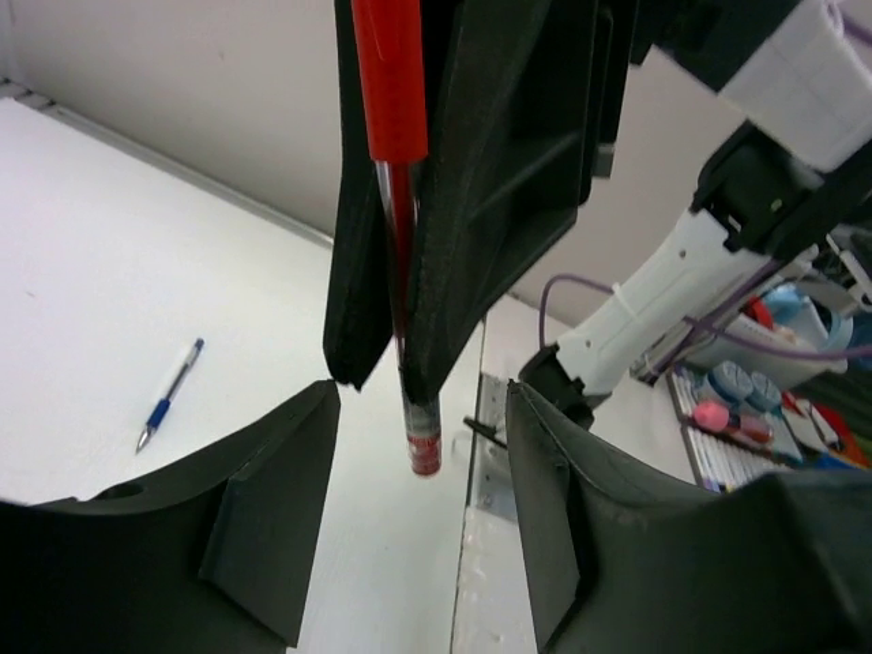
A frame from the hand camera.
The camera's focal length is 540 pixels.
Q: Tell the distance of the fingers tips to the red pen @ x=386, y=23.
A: The distance from the fingertips to the red pen @ x=386, y=23 is 0.094 m.
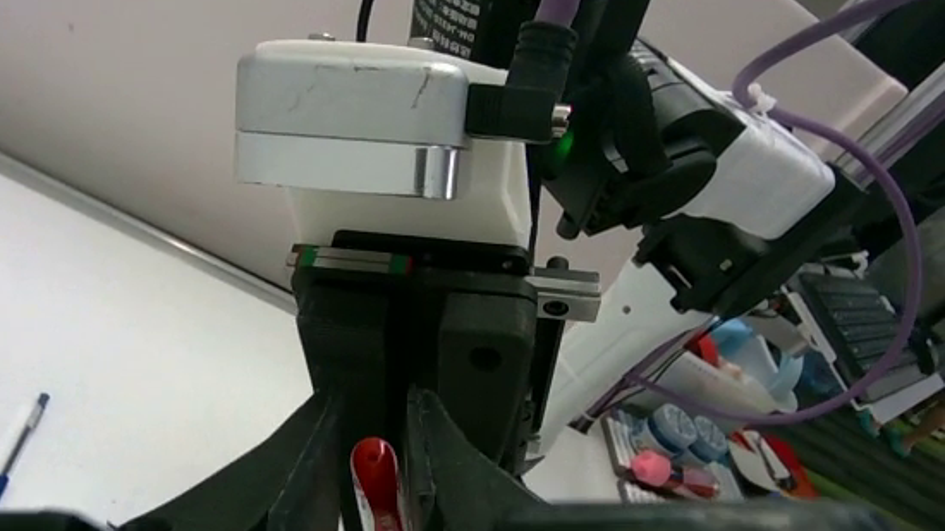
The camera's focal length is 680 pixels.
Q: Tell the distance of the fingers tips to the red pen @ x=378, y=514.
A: The distance from the fingertips to the red pen @ x=378, y=514 is 0.024 m.
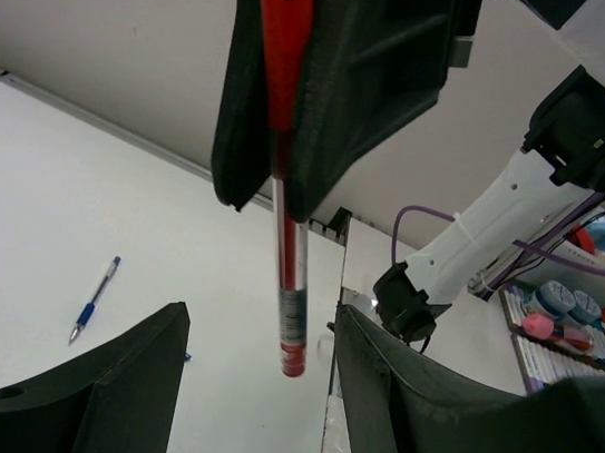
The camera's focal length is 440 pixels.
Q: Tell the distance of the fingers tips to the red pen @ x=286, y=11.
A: The distance from the fingertips to the red pen @ x=286, y=11 is 0.093 m.
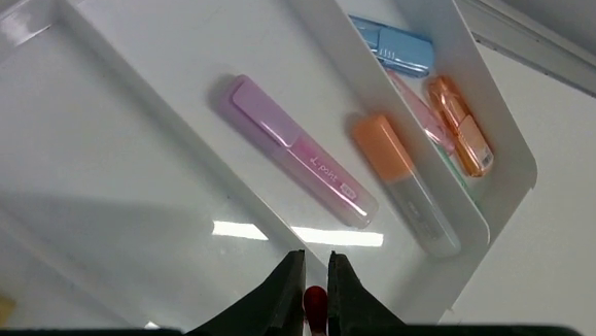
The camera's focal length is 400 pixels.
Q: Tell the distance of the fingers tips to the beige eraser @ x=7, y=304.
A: The distance from the fingertips to the beige eraser @ x=7, y=304 is 0.138 m.
